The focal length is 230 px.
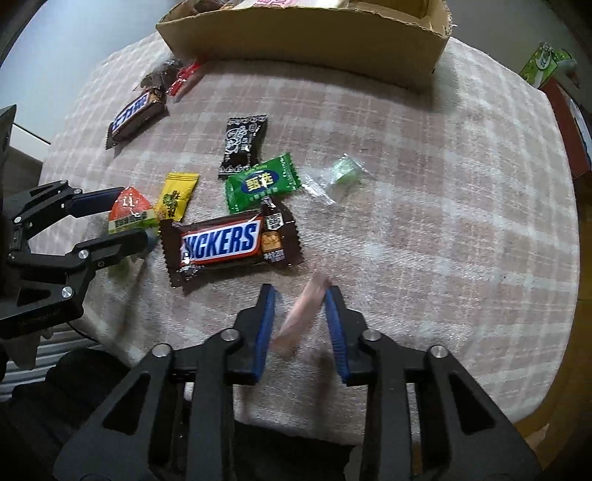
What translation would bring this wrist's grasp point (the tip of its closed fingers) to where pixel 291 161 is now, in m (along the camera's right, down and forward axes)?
(-0.005, -0.080, 0.001)

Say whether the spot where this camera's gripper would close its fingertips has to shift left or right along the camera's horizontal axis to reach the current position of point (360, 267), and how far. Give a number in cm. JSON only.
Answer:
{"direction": "right", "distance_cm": 3.4}

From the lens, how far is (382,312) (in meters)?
0.117

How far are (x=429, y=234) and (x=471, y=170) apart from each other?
6.5 centimetres

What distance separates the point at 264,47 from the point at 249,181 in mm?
123

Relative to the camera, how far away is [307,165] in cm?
13.8

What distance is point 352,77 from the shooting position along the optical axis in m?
0.147

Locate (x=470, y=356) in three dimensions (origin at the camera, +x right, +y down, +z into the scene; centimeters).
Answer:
(11.7, 8.3, 10.3)

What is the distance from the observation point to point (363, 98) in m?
0.142

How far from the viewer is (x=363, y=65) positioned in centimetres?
13.3

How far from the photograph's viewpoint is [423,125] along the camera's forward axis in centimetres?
13.4

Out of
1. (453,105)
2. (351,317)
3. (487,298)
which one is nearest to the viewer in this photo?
(351,317)

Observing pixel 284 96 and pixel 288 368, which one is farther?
pixel 284 96

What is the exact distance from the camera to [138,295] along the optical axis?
136 mm

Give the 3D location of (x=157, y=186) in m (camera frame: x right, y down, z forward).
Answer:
(-0.107, -0.037, 0.149)

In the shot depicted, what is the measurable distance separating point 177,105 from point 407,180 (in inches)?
7.85

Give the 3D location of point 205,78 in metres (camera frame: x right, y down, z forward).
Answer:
(-0.085, -0.145, 0.164)

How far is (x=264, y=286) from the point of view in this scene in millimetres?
118

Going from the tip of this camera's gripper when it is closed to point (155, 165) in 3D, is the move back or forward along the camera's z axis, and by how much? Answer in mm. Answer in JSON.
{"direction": "forward", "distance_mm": 24}

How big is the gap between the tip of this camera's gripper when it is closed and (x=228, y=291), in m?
0.042

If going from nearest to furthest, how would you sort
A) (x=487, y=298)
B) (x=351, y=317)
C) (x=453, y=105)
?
(x=351, y=317) → (x=487, y=298) → (x=453, y=105)

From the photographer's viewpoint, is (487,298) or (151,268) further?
(151,268)

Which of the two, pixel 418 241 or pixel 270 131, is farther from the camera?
pixel 270 131

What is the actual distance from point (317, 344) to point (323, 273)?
41 millimetres

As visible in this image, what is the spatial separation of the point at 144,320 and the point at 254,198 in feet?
0.400

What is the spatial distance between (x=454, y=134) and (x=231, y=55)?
203 millimetres

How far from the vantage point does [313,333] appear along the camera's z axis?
0.393 feet
